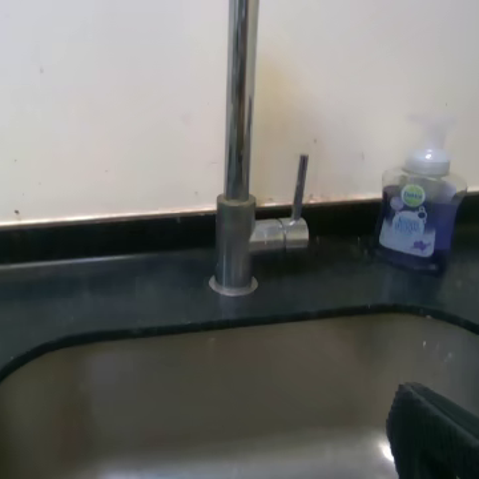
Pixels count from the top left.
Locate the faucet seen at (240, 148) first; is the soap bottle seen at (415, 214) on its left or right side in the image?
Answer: right
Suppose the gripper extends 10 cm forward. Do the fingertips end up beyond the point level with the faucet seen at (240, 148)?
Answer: no
